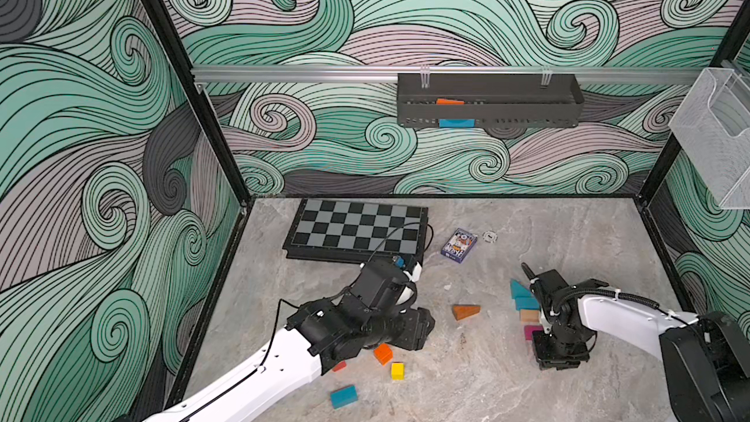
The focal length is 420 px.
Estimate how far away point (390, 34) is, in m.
0.92
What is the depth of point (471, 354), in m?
0.93
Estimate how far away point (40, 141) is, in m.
0.61
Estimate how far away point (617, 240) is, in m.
1.14
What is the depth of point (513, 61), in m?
0.97
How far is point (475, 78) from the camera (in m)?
0.96
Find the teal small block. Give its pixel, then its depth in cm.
(346, 395), 87.1 cm
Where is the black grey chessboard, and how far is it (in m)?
(324, 230), 1.107 m
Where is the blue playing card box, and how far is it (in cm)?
(460, 245), 109.7 cm
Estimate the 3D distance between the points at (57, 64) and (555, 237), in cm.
107.2
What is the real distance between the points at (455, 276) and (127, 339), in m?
0.70
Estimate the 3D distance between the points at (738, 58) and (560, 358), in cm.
75.2
